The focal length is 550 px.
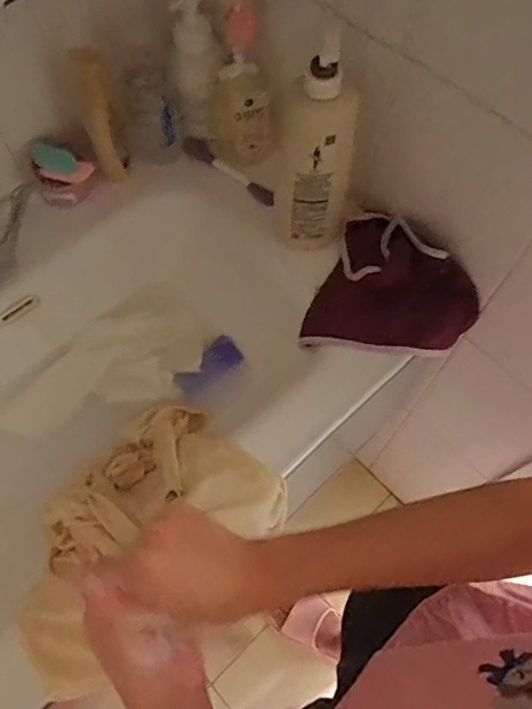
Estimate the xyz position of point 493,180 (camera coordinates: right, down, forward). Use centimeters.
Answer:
(22.0, -16.9, 53.0)

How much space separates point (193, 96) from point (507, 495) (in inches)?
23.12

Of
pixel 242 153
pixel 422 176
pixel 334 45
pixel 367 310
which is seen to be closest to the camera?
pixel 334 45

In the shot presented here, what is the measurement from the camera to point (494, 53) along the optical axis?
47.0 centimetres

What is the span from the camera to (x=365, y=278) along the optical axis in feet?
2.069

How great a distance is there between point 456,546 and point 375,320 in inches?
13.21

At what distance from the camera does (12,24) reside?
1.790 feet

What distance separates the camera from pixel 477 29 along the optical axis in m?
0.463

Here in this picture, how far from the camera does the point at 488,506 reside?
35.5 cm

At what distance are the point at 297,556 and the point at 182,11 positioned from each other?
1.969 ft

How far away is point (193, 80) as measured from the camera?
67.7cm

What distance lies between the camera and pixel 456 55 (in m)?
0.498

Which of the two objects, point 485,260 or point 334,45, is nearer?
point 334,45

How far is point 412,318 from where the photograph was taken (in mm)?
642

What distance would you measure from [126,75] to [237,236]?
242 millimetres

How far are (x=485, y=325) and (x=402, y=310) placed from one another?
0.351 ft

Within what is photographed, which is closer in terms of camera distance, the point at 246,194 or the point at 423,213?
the point at 423,213

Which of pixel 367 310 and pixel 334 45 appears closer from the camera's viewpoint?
pixel 334 45

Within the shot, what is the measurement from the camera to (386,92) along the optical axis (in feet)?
1.820

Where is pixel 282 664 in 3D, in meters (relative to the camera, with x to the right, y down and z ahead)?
(0.037, 0.685, 1.205)

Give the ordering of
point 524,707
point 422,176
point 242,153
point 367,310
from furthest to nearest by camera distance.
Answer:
1. point 242,153
2. point 367,310
3. point 422,176
4. point 524,707

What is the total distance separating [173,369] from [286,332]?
0.593 feet

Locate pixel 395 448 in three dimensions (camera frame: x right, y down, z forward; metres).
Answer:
(0.256, 0.186, 1.078)
